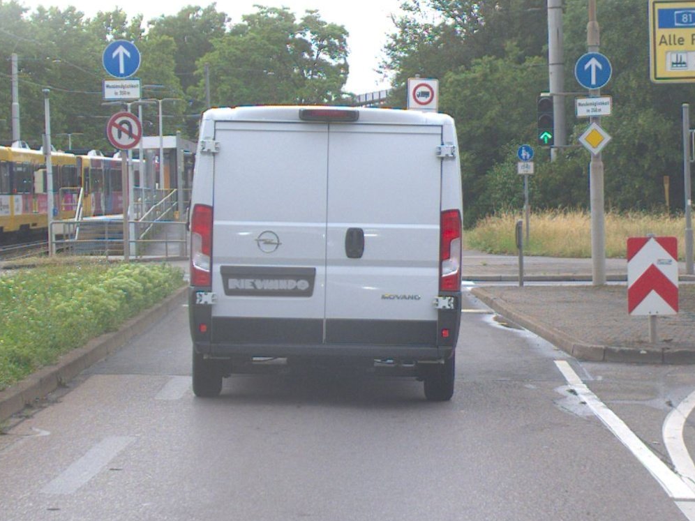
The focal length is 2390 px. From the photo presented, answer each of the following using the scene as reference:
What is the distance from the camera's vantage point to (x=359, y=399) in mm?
17865

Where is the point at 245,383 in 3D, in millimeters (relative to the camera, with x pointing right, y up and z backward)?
(-723, -864, -16962)

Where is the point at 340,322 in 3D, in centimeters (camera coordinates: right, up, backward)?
(-5, -44, -1701)

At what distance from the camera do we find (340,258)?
1698 centimetres

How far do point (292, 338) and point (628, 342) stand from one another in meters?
6.91

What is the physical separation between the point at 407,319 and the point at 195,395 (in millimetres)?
1867

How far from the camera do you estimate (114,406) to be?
1693 cm

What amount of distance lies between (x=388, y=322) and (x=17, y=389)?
2.65 metres

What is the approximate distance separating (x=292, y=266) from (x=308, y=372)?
3.96 feet

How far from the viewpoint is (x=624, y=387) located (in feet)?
63.2

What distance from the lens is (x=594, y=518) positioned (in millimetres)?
11378

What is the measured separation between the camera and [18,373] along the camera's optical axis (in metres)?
17.1

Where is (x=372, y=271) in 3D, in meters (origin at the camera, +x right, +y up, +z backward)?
(0.18, -0.08, -17.00)

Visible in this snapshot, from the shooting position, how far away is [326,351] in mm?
16960

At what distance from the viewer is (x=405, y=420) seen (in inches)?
650

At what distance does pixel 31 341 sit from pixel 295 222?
9.78ft

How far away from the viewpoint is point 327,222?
16984mm
